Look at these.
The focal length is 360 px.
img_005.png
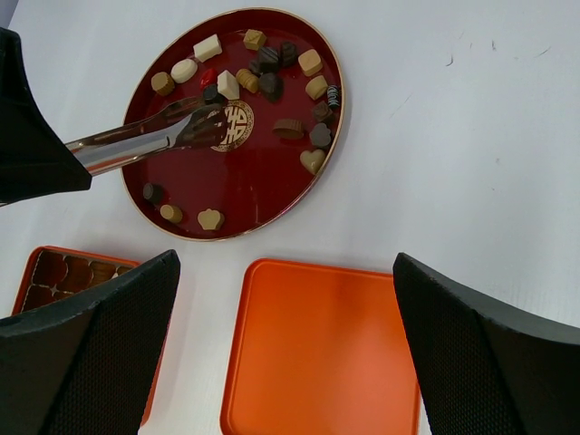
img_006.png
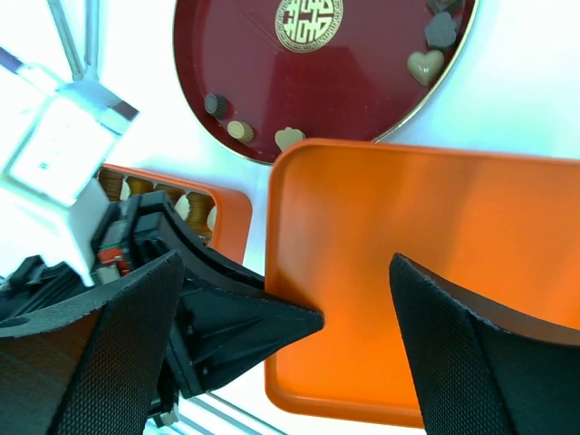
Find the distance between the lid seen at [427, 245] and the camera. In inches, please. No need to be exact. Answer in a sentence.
I'd estimate 8 inches.
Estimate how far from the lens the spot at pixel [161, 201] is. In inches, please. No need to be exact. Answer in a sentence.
The camera is 7 inches from the spot at pixel [161, 201].
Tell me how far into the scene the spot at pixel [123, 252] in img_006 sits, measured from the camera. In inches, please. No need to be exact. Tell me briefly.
Roughly 6 inches.
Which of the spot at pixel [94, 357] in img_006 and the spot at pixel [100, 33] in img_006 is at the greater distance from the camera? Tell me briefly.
The spot at pixel [100, 33] in img_006, I'd say.
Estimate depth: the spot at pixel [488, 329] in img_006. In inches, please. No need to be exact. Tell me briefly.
Depth: 3 inches.
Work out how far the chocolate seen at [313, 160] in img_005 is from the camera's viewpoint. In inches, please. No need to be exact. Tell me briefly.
About 15 inches from the camera.
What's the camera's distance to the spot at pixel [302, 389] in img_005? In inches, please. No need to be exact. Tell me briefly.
Maybe 13 inches.
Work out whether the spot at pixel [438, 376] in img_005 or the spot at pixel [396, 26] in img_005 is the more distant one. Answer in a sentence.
The spot at pixel [396, 26] in img_005 is further.
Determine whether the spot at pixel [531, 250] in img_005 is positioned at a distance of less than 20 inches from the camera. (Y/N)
Y
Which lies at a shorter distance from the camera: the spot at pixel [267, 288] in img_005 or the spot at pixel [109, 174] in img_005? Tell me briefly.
Going with the spot at pixel [267, 288] in img_005.
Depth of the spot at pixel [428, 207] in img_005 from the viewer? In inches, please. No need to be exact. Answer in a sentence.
I'd say 13 inches.
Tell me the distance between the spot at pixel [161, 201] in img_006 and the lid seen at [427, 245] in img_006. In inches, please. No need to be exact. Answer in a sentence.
My estimate is 6 inches.
